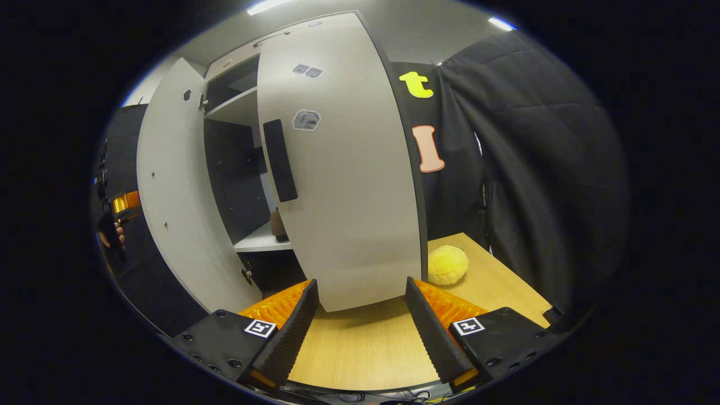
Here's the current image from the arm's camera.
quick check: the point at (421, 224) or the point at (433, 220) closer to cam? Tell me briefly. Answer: The point at (421, 224) is closer.
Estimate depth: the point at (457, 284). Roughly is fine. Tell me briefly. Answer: It's 0.51 metres away.
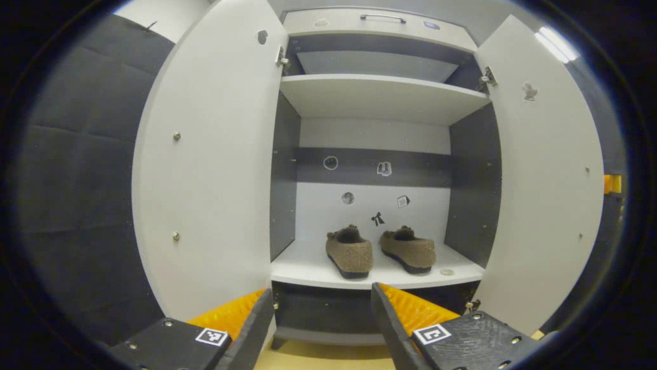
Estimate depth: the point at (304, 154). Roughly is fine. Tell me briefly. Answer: It's 0.47 metres away.
